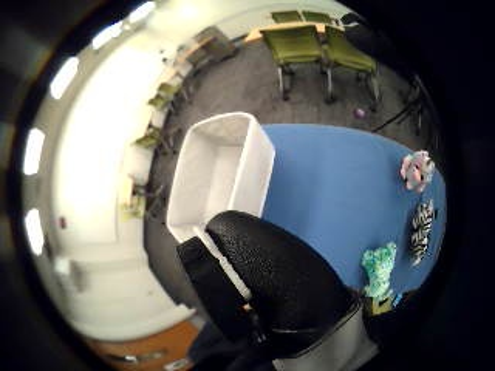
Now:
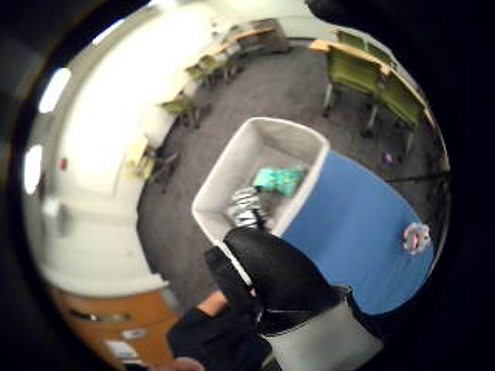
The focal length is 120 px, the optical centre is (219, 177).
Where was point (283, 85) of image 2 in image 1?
[239, 87]
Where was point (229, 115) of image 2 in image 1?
hidden
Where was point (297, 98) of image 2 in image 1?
[255, 93]
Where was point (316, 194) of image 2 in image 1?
[281, 172]
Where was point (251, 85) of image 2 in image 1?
[211, 98]
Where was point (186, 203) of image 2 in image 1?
hidden
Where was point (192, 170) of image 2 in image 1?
hidden
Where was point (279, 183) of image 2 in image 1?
hidden
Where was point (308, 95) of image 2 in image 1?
[264, 86]
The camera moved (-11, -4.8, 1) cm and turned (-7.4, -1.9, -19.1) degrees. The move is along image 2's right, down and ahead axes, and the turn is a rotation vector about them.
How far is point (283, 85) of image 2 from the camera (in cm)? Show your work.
Same point in image 1: (239, 87)
Lens distortion: too large to triangulate
Estimated depth ~ 131.2 cm
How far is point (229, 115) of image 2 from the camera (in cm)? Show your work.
Same point in image 1: hidden, so can't triangulate
Estimated depth ~ 161.5 cm
